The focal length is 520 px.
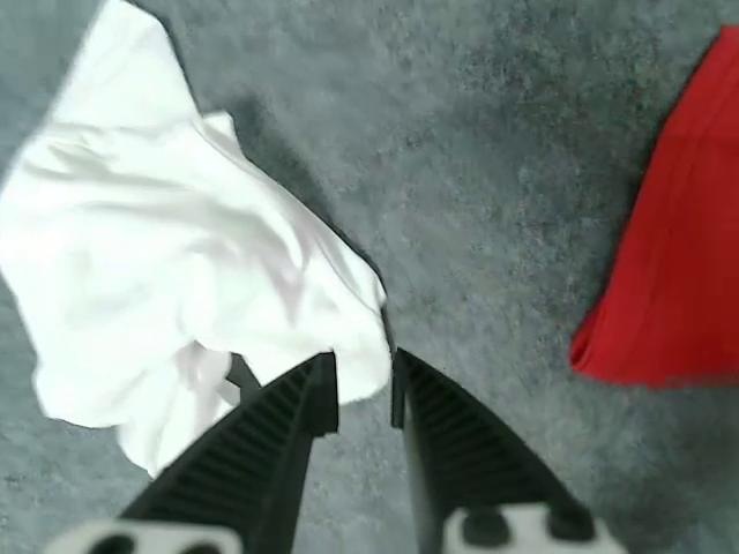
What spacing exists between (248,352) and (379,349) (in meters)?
0.06

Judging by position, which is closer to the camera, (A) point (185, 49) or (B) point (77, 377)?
(B) point (77, 377)

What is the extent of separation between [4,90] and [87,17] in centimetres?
6.4

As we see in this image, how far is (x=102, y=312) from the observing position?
225mm

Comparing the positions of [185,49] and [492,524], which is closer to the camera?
[492,524]

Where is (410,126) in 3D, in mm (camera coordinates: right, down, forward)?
(21, -75, 258)

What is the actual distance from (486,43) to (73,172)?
0.21 m

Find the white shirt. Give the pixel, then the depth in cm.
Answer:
(174, 266), 21.7 cm

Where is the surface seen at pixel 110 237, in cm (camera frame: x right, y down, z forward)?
(-11.5, -1.8, 23.3)

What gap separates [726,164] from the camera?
22.7 cm

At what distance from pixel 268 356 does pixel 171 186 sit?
94 millimetres

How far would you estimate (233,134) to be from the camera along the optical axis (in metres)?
0.24

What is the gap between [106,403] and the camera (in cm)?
23.5

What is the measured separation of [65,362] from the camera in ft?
0.76

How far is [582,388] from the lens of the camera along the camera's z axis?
0.26 m

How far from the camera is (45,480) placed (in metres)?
0.30

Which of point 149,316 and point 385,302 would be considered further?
point 385,302

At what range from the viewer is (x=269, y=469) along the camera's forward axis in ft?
0.30
